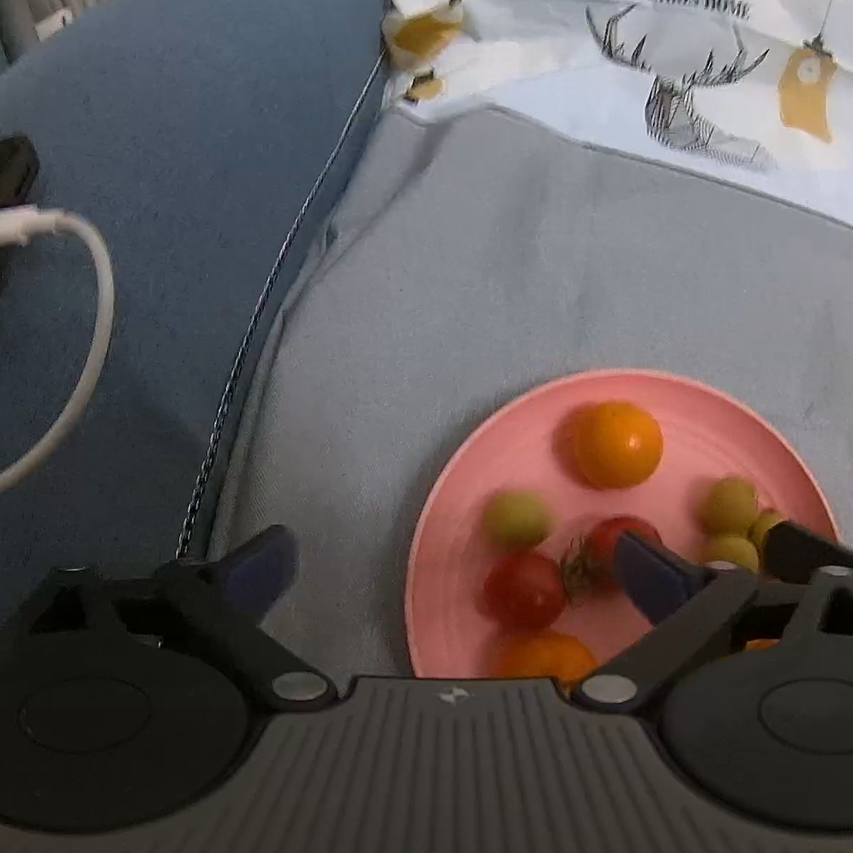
**Would choosing the tomato at (525, 592) be an error if the request was for whichever of the tomato at (525, 592) and the small round yellow fruit at (729, 508) is further left in the image?
a. no b. yes**
a. no

**Pushing it away from the image centre, which direction does the small round yellow fruit at (729, 508) go: left or right?
a. right b. left**
a. right

